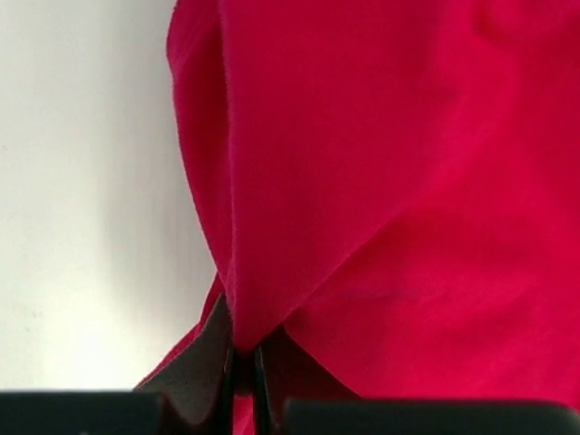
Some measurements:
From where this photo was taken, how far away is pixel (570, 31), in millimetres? 167 millimetres
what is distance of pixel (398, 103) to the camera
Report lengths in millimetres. 156 millimetres
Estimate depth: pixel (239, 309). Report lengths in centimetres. 11.3 centimetres
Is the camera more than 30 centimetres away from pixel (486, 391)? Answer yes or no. no
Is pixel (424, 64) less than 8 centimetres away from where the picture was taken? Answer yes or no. no
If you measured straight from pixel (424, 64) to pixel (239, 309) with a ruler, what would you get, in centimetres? 9.4 centimetres
